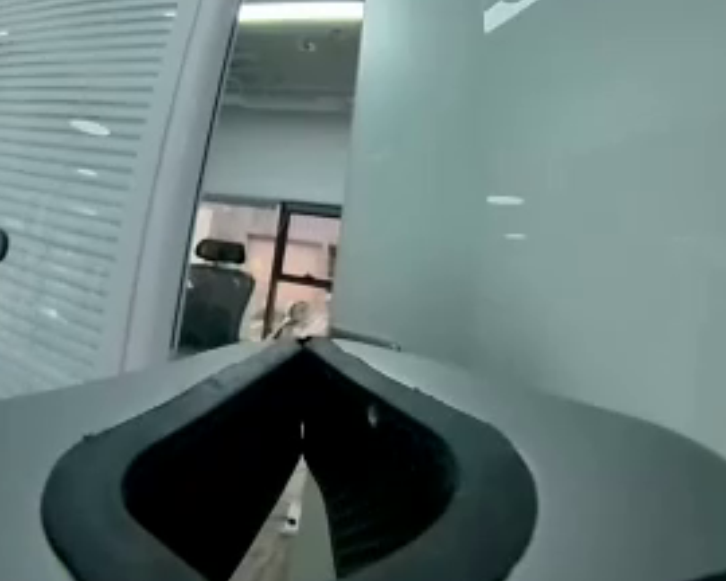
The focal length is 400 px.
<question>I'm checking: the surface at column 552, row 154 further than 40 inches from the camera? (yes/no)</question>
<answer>No.</answer>
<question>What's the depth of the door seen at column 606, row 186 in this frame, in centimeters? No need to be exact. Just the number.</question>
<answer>41</answer>
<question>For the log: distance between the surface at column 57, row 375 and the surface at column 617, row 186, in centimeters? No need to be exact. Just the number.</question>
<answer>69</answer>
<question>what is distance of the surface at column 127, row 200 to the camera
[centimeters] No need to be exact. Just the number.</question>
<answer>41</answer>
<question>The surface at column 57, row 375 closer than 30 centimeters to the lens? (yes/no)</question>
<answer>No.</answer>
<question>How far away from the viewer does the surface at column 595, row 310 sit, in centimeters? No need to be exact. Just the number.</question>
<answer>42</answer>
